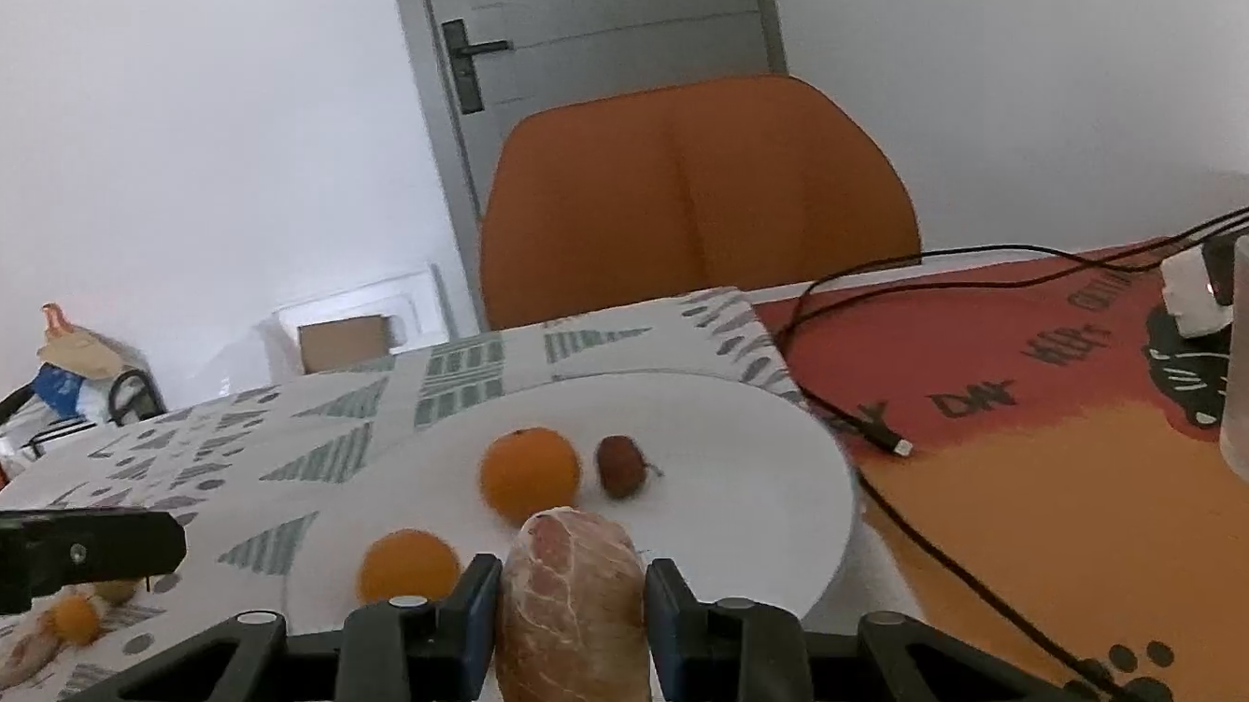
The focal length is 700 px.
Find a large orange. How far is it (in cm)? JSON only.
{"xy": [529, 472], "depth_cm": 28.3}
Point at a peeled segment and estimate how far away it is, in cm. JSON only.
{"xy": [570, 633], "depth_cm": 11.4}
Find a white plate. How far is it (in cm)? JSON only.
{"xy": [752, 506], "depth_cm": 25.4}
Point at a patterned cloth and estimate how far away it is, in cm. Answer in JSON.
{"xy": [248, 468], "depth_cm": 40.6}
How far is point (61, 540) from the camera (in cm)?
12.0
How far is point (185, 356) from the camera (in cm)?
176.3
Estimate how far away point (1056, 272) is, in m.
0.443
